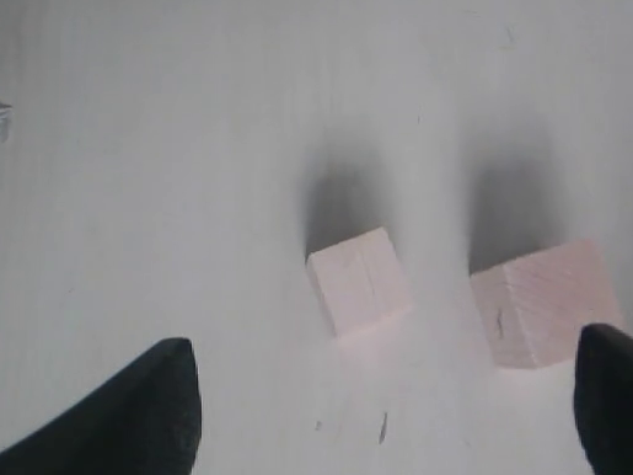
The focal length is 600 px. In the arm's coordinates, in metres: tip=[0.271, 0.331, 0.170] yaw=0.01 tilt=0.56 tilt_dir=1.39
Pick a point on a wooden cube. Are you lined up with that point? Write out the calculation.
Wooden cube: pixel (538, 298)
Where the gripper would land: (326, 345)
Gap right in the picture ≈ 0.094 m
Gap up in the picture ≈ 0.024 m
Picture right, in the arm's axes = (cos(yaw), sin(yaw)) = (cos(0.01), sin(0.01)) = (1.000, 0.010)
Picture up, in the arm's axes = (-sin(yaw), cos(yaw)) = (-0.010, 1.000)
Move = gap right * picture right + gap up * picture up = 0.094 * (1.000, 0.010) + 0.024 * (-0.010, 1.000) = (0.094, 0.025) m
New position = tip + move = (0.271, 0.331) + (0.094, 0.025) = (0.365, 0.356) m
Length of the move = sqrt(0.094^2 + 0.025^2) = 0.097 m
Lined up (within 0.02 m)? 0.097 >= 0.02, so no
